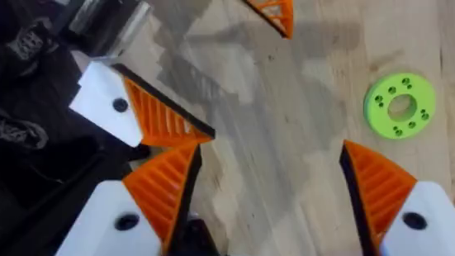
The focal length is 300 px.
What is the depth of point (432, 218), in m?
0.12
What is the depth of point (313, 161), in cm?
43.7
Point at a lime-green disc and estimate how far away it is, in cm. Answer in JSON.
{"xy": [405, 85], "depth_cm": 37.5}
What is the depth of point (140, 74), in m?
0.39
